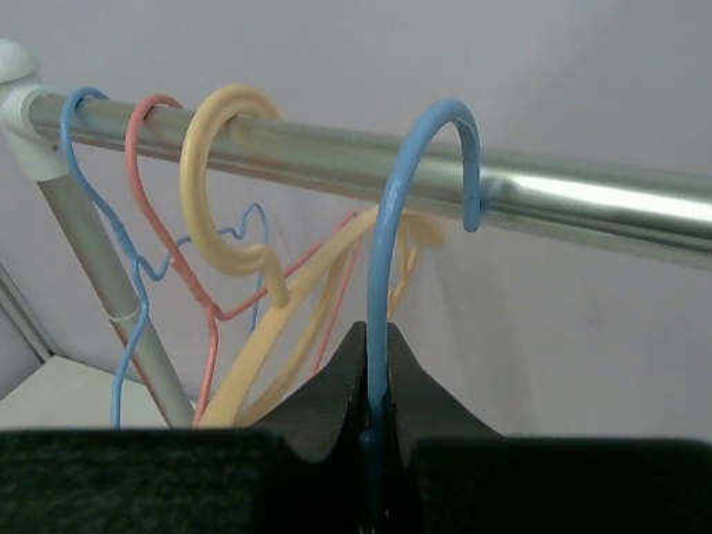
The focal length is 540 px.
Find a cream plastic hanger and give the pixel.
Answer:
[198,176]

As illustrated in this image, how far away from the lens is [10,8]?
507mm

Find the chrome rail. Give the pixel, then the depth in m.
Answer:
(625, 204), 0.114 m

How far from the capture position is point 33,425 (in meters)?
0.81

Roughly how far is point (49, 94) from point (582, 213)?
235mm

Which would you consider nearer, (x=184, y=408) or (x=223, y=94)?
(x=223, y=94)

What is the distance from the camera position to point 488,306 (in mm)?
464

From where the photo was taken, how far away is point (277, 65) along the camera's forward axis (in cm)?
41.7

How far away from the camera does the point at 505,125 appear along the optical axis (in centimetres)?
36.3

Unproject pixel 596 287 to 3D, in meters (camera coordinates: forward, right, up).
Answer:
(0.406, 0.185, -0.015)

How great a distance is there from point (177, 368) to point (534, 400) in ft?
1.66

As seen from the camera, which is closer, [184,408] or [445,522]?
[445,522]

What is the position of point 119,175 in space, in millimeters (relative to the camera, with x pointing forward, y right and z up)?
(579, -248, 97)

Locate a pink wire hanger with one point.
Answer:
(152, 103)

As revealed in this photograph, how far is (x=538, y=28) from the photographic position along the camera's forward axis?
0.32 metres

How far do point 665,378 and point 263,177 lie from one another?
39.4 centimetres

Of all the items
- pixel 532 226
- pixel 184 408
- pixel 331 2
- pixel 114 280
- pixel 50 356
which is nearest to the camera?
pixel 532 226

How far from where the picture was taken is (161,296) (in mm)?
690

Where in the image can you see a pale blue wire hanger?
(65, 125)

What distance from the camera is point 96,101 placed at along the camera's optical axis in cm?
22.5

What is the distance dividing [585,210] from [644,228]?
13 mm
